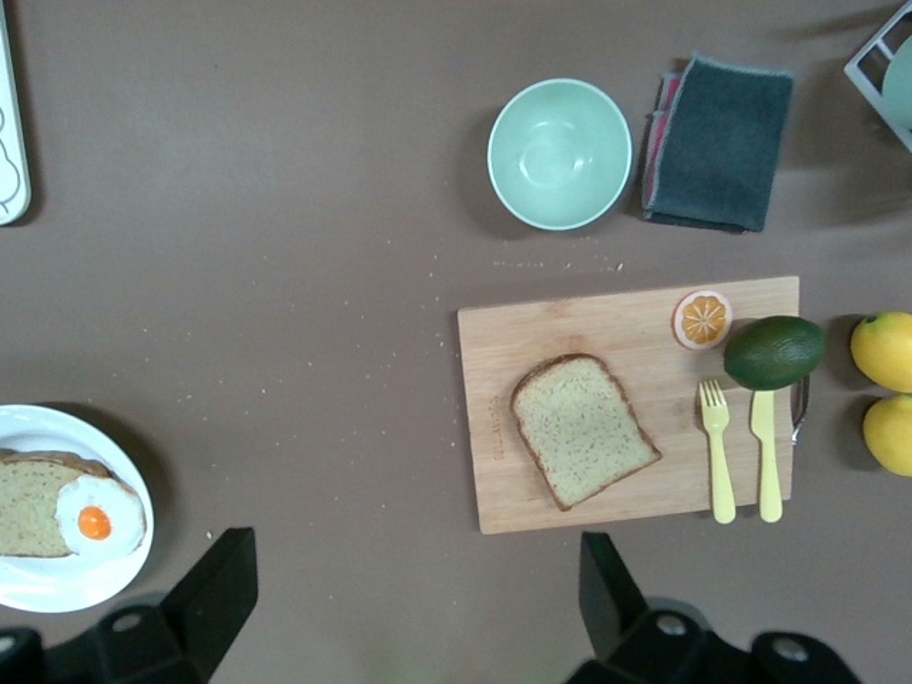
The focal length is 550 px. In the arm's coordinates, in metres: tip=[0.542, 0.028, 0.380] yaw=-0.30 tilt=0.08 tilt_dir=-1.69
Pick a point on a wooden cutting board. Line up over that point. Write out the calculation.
Wooden cutting board: pixel (624, 328)
Going straight down, the gripper lands at: (438, 329)
Gap right in the image ≈ 0.179 m
Gap up in the image ≈ 0.000 m
Image right, in the arm's axes = (cos(yaw), sin(yaw)) = (cos(-0.30), sin(-0.30)) = (0.955, -0.296)
Image up, in the arm's axes = (-sin(yaw), cos(yaw)) = (0.296, 0.955)
Move = gap right * image right + gap up * image up = 0.179 * (0.955, -0.296) + 0.000 * (0.296, 0.955) = (0.171, -0.053) m
Target = tip + move = (0.542, 0.028) + (0.171, -0.053) = (0.713, -0.025) m
Length of the move = sqrt(0.171^2 + (-0.053)^2) = 0.179 m
Lined up already (within 0.02 m)? 0.179 >= 0.02, so no
